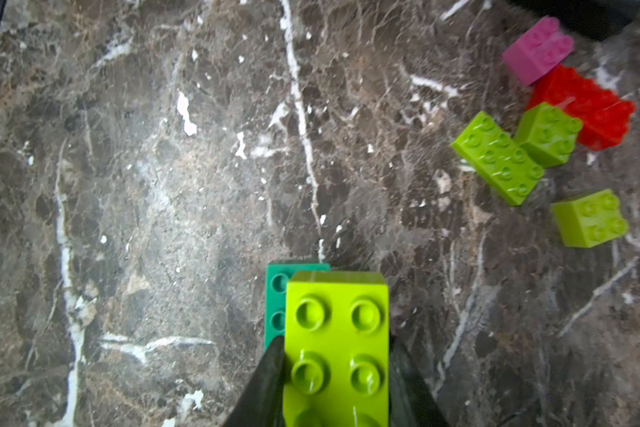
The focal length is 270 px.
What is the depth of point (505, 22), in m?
0.221
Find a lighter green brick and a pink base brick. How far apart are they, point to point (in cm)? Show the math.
Lighter green brick: pixel (547, 133), depth: about 19.2 cm
Pink base brick: pixel (542, 48), depth: about 19.9 cm
Offset across the image: about 6.0 cm
Depth offset = 19.9 - 19.2 = 0.7 cm
Straight-line distance = sqrt(offset across the image^2 + depth offset^2) = sqrt(6.0^2 + 0.7^2) = 6.0 cm
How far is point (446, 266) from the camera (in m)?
0.197
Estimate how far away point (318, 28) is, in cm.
20.9
